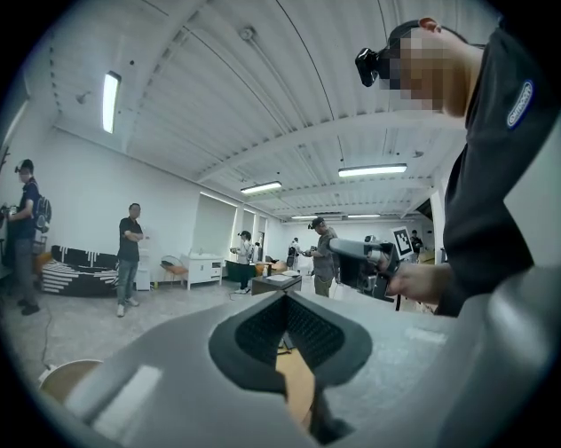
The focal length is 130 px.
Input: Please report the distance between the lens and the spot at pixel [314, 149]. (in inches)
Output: From the viewpoint of this photo, the spot at pixel [314, 149] is 80.1 inches away.
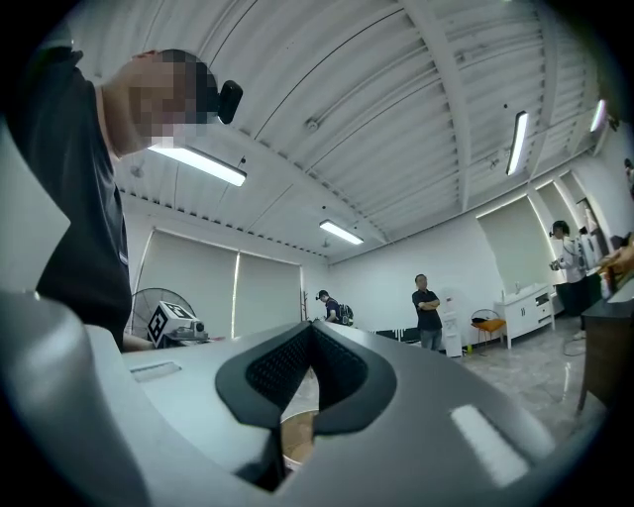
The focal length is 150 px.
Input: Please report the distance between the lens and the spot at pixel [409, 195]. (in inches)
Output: From the viewpoint of this photo, the spot at pixel [409, 195] is 85.6 inches away.
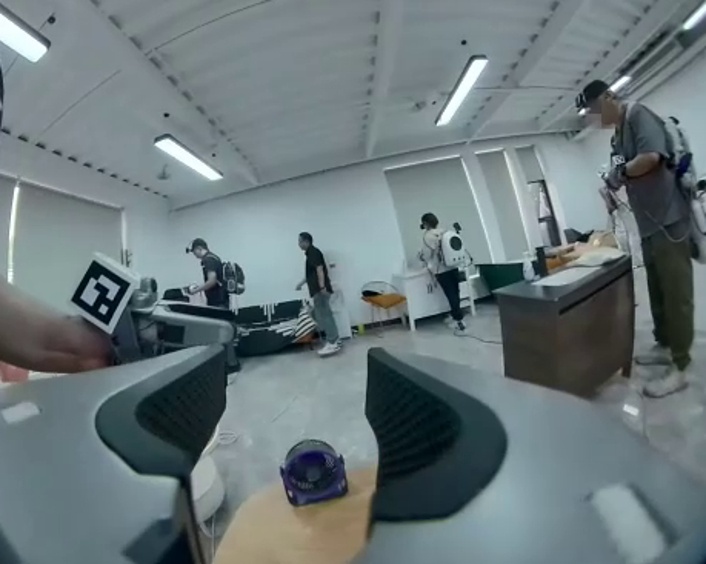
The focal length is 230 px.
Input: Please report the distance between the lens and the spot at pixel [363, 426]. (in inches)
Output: From the viewpoint of this photo, the spot at pixel [363, 426] is 59.4 inches away.
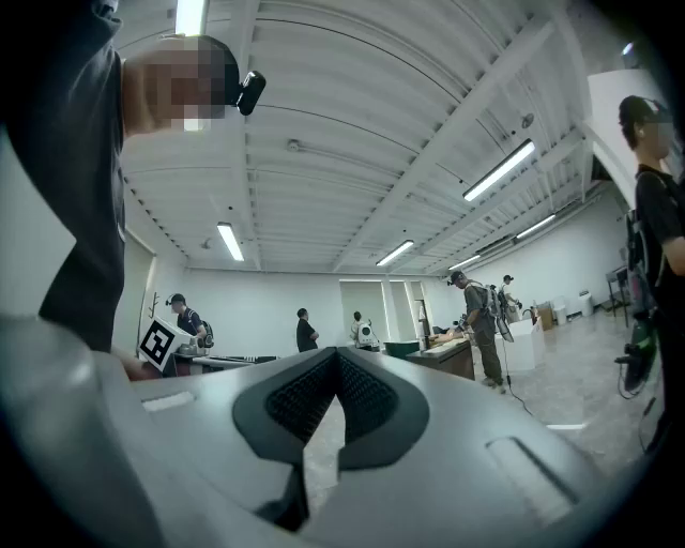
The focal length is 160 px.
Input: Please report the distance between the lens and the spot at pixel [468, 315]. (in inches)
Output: From the viewpoint of this photo, the spot at pixel [468, 315] is 68.2 inches away.
